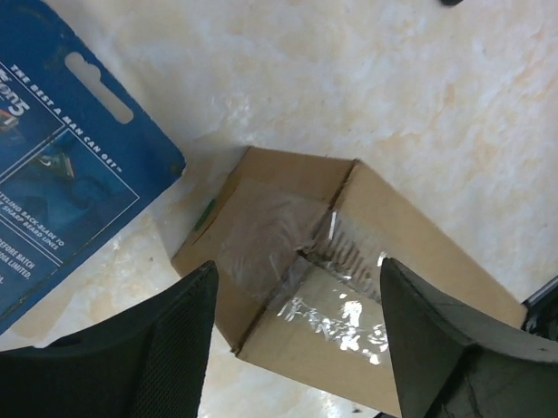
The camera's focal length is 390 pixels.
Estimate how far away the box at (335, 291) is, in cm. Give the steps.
True size ≈ 9.5 cm
Edge pixels: (268, 369), (411, 206)
Apparent size = sqrt((411 - 268)^2 + (369 - 206)^2) = 217 px
Depth = focal length * true size / apparent size = 390 * 9.5 / 217 = 17.1 cm
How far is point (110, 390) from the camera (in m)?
0.061
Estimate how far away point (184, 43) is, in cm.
23.0
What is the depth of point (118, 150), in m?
0.193
